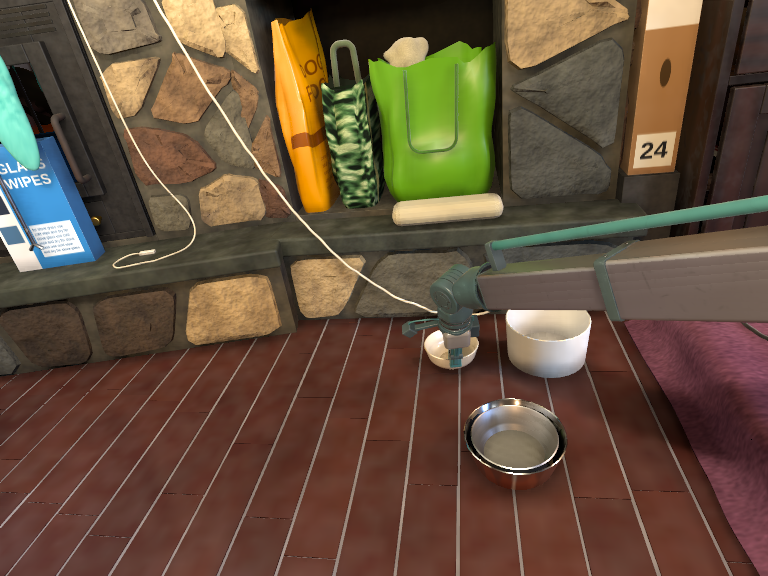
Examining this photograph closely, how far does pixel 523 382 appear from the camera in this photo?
3.406 ft

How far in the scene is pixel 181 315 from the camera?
4.174 ft

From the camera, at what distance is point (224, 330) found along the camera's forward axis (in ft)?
4.218

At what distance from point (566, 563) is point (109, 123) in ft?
4.362

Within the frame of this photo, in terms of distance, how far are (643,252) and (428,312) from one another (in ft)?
2.532

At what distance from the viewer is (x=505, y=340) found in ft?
3.860

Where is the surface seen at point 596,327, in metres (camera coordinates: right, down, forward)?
(0.520, 0.097, 1.174)

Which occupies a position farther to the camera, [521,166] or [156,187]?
[156,187]

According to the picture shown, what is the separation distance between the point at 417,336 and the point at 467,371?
18.9 cm

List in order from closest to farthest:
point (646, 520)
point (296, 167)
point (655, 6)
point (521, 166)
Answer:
point (646, 520)
point (655, 6)
point (521, 166)
point (296, 167)

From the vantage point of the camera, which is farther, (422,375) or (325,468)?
(422,375)

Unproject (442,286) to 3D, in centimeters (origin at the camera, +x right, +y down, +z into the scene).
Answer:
(10.3, -0.3, 84.3)

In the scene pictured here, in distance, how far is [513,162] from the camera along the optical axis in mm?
1158

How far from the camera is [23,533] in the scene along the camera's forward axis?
86.2 centimetres

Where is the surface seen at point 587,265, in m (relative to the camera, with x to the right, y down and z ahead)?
(0.255, -0.028, 0.600)

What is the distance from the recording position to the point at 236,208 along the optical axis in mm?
1305

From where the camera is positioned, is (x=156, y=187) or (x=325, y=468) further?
(x=156, y=187)

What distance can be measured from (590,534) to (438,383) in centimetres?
42.3

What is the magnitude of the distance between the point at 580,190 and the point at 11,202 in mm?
1360

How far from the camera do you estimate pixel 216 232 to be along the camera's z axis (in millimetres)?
1334

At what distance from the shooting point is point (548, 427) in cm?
86.2

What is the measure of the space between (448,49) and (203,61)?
615mm

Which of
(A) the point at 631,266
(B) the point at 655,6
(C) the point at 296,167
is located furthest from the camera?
(C) the point at 296,167
